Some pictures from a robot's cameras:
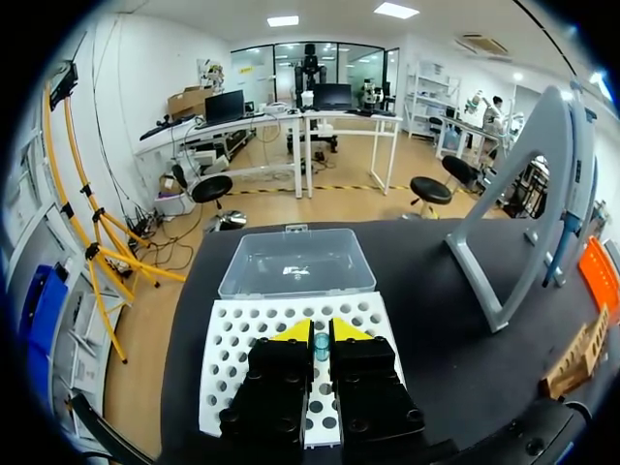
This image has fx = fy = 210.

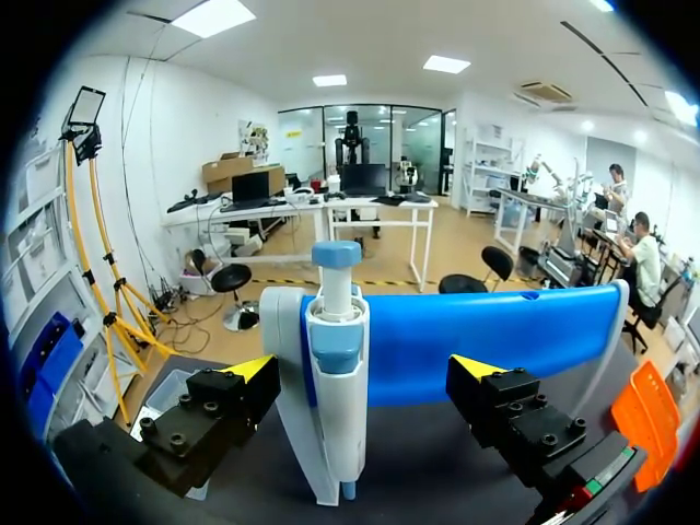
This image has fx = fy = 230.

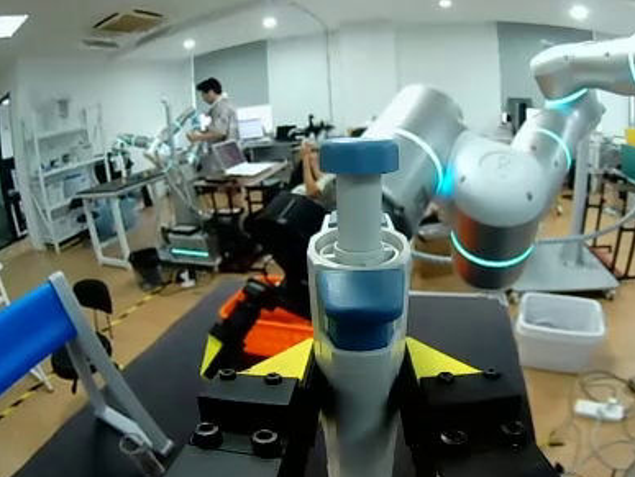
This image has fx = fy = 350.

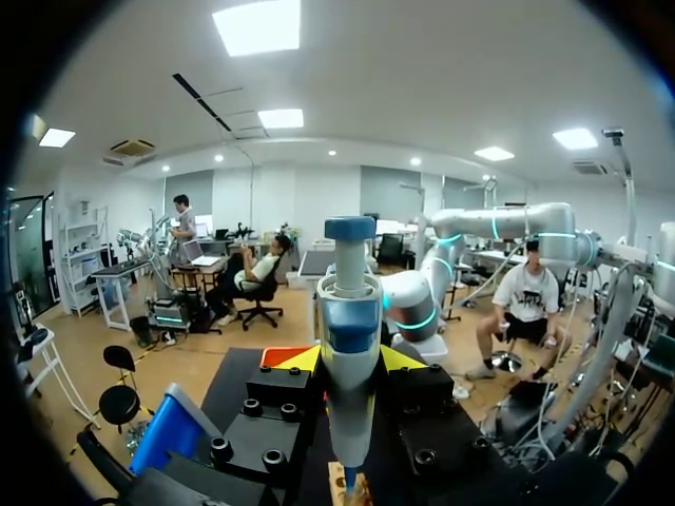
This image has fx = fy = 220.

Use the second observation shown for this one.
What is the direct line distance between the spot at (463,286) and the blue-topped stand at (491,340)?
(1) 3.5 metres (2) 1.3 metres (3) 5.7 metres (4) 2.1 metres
(2) 1.3 metres
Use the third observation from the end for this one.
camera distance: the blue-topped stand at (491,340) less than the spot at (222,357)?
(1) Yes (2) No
(1) Yes
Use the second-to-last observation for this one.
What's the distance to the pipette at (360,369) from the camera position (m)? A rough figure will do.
0.1 metres
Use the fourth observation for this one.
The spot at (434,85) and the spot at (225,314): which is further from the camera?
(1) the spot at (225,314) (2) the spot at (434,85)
(1) the spot at (225,314)
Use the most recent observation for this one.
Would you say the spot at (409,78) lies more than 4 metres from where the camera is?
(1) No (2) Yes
(1) No
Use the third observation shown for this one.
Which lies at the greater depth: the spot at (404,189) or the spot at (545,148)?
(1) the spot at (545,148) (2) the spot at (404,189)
(1) the spot at (545,148)
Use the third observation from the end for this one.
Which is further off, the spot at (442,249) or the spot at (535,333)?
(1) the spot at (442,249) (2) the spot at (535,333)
(1) the spot at (442,249)
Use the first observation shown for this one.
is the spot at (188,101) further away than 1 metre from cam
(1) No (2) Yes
(2) Yes
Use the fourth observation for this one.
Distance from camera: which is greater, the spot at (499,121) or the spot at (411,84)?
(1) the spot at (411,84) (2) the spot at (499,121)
(2) the spot at (499,121)
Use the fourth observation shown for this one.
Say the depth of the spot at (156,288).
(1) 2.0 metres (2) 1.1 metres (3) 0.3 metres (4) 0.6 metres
(1) 2.0 metres
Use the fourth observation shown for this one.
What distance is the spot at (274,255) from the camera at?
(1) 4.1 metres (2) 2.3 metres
(2) 2.3 metres
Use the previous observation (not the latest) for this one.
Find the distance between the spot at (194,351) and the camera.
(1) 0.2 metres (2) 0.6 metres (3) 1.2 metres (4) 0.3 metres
(2) 0.6 metres
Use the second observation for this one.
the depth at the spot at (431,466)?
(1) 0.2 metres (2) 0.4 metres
(1) 0.2 metres
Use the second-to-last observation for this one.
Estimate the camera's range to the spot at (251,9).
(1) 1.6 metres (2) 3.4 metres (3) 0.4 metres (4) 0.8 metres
(2) 3.4 metres
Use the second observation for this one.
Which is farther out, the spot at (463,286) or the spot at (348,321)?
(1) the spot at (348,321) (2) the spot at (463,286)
(2) the spot at (463,286)
